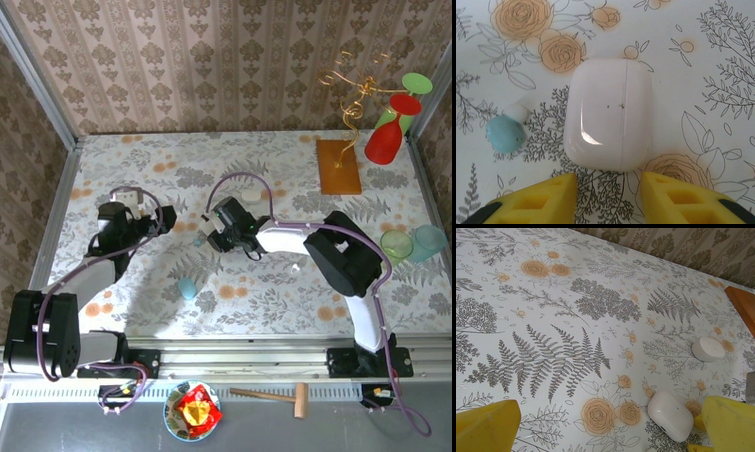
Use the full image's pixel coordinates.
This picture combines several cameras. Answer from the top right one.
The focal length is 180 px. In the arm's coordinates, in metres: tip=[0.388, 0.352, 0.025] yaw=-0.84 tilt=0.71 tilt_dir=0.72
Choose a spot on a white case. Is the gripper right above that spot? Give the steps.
White case: at (607, 114)
Where the gripper would land: (608, 179)
Offset right in the picture ≈ 0.000 m
Offset up in the picture ≈ 0.032 m
Picture right, in the arm's axes = (cos(yaw), sin(yaw)) = (cos(-0.84), sin(-0.84)) = (0.667, -0.745)
Picture up, in the arm's axes = (-sin(yaw), cos(yaw)) = (0.745, 0.667)
Move = offset right × picture right + offset up × picture up = 0.000 × (0.667, -0.745) + 0.032 × (0.745, 0.667) = (0.024, 0.021) m
Goal = tip + move = (0.388, 0.352) + (0.024, 0.021) = (0.412, 0.373) m
Length of the move = √(0.024² + 0.021²) = 0.032 m
Lined up (within 0.02 m)? 0.032 ≥ 0.02, so no
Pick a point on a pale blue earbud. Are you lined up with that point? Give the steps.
Pale blue earbud: at (505, 135)
Where the gripper would land: (608, 179)
Offset right in the picture ≈ -0.054 m
Offset up in the picture ≈ 0.024 m
Picture right, in the arm's axes = (cos(yaw), sin(yaw)) = (cos(-0.84), sin(-0.84)) = (0.667, -0.745)
Picture up, in the arm's axes = (-sin(yaw), cos(yaw)) = (0.745, 0.667)
Move = offset right × picture right + offset up × picture up = -0.054 × (0.667, -0.745) + 0.024 × (0.745, 0.667) = (-0.018, 0.056) m
Goal = tip + move = (0.388, 0.352) + (-0.018, 0.056) = (0.370, 0.408) m
Length of the move = √((-0.018)² + 0.056²) = 0.059 m
Lined up (within 0.02 m)? 0.059 ≥ 0.02, so no
